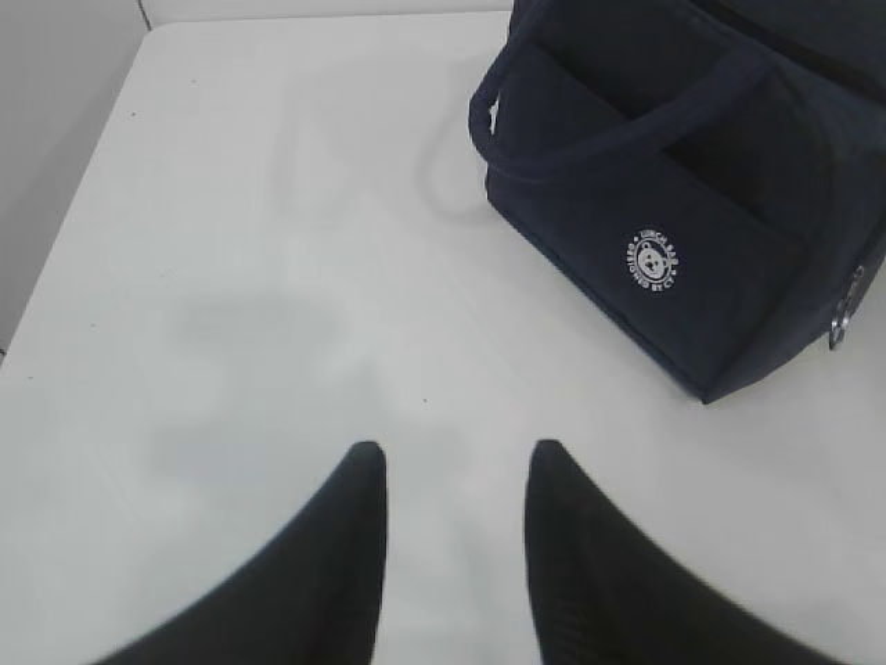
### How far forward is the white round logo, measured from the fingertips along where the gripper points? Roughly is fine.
10 inches

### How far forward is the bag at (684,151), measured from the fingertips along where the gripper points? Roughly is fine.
9 inches

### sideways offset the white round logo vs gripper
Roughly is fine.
right 4 inches

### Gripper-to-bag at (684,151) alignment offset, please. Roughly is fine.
right 4 inches, up 1 inch

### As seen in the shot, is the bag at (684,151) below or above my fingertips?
above

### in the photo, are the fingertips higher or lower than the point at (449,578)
higher

